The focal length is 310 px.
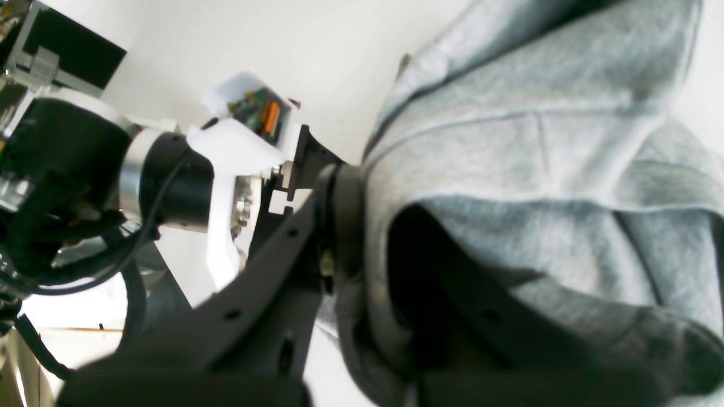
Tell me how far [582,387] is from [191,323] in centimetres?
6.0

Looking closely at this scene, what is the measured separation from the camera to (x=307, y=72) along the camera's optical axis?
1.063 ft

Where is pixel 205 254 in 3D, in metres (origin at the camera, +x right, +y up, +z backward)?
(-0.170, -0.054, -0.335)

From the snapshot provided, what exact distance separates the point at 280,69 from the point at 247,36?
0.090 metres

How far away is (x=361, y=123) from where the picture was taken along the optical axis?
28.2 cm

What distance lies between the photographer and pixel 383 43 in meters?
0.291

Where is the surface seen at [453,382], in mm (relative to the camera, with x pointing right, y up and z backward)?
(11, -22, -38)

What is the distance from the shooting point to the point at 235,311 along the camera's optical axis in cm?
5.9

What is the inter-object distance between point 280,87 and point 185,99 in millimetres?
168

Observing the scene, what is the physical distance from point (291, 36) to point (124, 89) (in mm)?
348

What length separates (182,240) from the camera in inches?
14.09

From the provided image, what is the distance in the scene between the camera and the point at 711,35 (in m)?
0.186

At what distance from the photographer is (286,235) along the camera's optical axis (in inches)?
3.33

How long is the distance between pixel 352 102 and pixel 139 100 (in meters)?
0.386

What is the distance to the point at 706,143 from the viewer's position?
0.176 m

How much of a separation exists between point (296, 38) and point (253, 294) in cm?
34.8

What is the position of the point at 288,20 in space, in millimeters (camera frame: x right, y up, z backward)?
(-85, 212, -356)

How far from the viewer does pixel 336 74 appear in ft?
1.008
